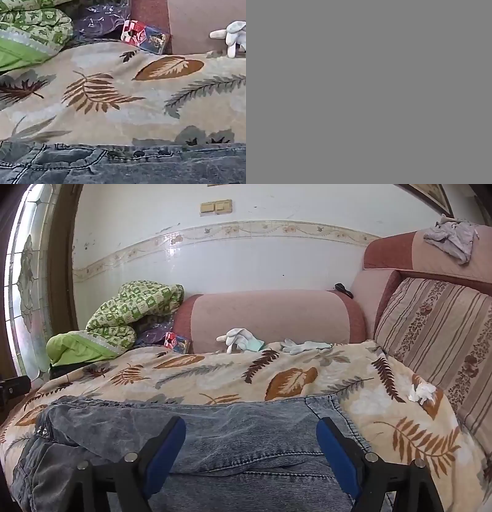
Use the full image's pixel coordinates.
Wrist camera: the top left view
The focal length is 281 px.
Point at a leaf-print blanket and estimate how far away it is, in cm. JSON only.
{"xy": [99, 87], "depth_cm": 54.4}
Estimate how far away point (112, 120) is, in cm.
45.3
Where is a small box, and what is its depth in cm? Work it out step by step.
Position in the image: (145, 36)
Edges: (122, 28), (167, 44)
Apparent size = √((167 − 122)² + (44 − 28)²) = 48 px
Actual size ≈ 12.1 cm
Distance = focal length × actual size / apparent size = 281 × 12.1 / 48 = 70.8 cm
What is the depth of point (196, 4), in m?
0.639
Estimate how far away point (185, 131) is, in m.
0.408
